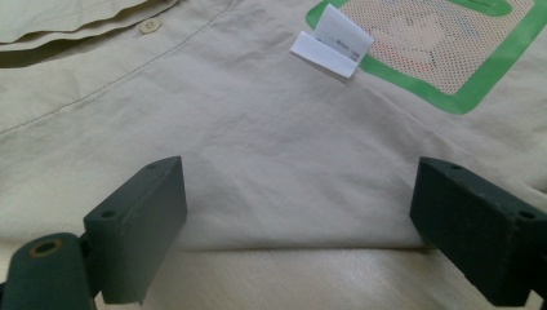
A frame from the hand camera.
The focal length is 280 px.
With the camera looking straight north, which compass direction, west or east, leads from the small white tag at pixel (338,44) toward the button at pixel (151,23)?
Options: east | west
west
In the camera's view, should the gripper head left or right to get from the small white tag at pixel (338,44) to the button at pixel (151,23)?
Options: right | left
left
